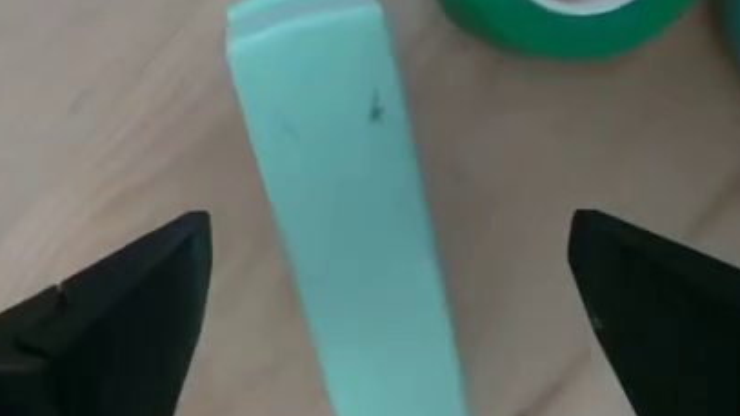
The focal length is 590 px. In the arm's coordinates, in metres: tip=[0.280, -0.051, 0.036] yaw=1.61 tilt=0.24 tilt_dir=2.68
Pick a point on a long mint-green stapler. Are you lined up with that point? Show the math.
Long mint-green stapler: pixel (339, 213)
Going straight down, the gripper lands at: (387, 230)
Gap right in the image ~ -0.010 m
Gap up in the image ~ 0.005 m
Image right, in the arm's axes = (cos(yaw), sin(yaw)) = (cos(1.61), sin(1.61)) = (-0.039, 0.999)
Image up, in the arm's axes = (-sin(yaw), cos(yaw)) = (-0.999, -0.039)
Move = gap right * image right + gap up * image up = -0.010 * (-0.039, 0.999) + 0.005 * (-0.999, -0.039) = (-0.005, -0.010) m
Goal = tip + move = (0.280, -0.051) + (-0.005, -0.010) = (0.275, -0.061) m
Length of the move = sqrt((-0.005)**2 + (-0.010)**2) = 0.011 m
Lined up (within 0.02 m)? 0.011 < 0.02, so yes
